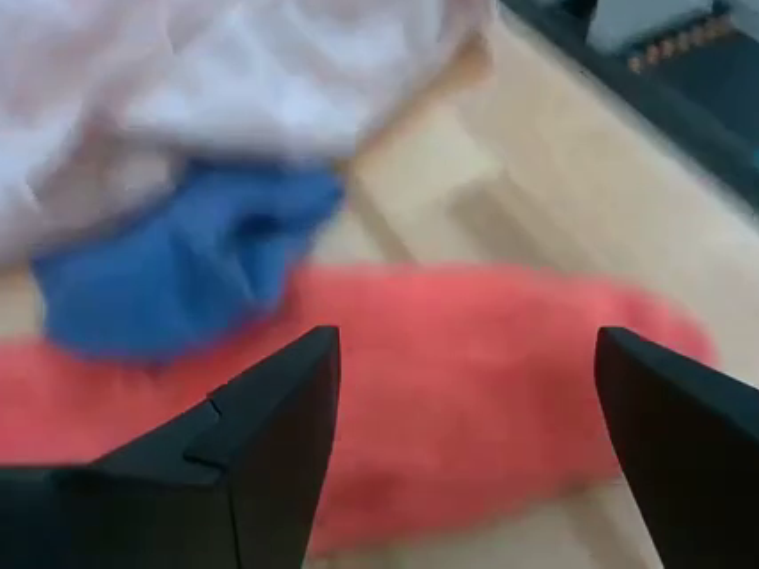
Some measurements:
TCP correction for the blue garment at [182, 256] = Left: 66 millimeters, then up: 8 millimeters.
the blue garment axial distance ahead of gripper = 32 millimeters.
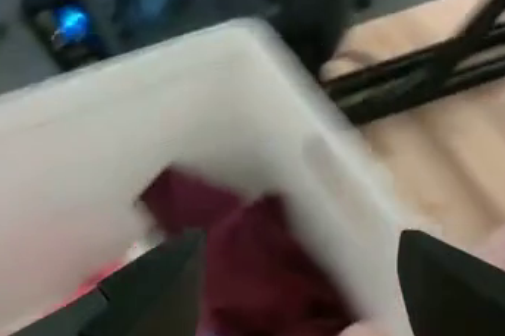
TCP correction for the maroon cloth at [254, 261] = Left: 13 millimeters, then down: 117 millimeters.
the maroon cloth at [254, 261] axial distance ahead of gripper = 185 millimeters.
